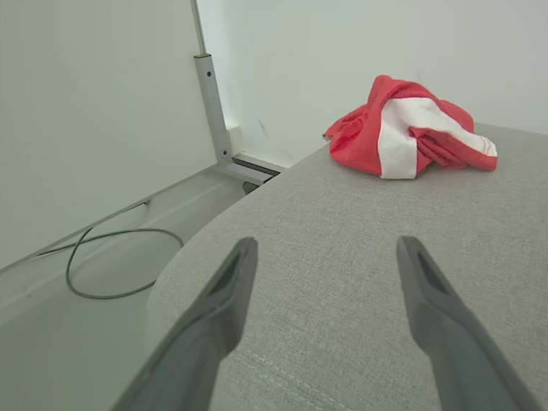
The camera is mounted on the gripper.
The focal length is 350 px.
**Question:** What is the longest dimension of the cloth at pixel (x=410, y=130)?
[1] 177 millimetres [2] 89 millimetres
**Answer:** [1]

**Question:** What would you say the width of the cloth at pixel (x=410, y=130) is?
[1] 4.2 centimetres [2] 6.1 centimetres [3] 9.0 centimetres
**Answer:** [3]

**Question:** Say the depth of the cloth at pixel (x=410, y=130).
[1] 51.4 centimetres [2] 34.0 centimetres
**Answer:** [2]

